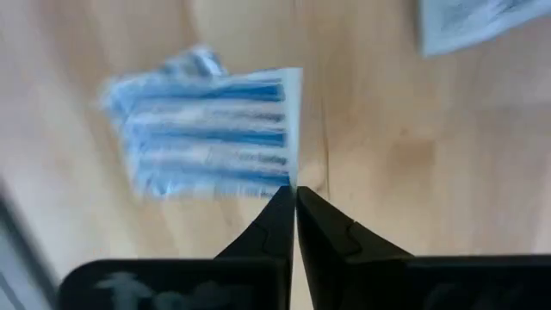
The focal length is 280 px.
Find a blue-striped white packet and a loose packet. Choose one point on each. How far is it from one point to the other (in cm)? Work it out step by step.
Blue-striped white packet: at (207, 129), depth ≈ 12.5 cm
Loose packet: at (482, 21), depth ≈ 8.9 cm
Gap across the image ≈ 10.2 cm
Depth gap = 12.5 - 8.9 = 3.6 cm
Distance = sqrt(gap across the image^2 + depth gap^2) = sqrt(10.2^2 + 3.6^2) = 10.8 cm
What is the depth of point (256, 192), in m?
0.132
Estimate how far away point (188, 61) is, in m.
0.115
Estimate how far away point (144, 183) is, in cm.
14.1
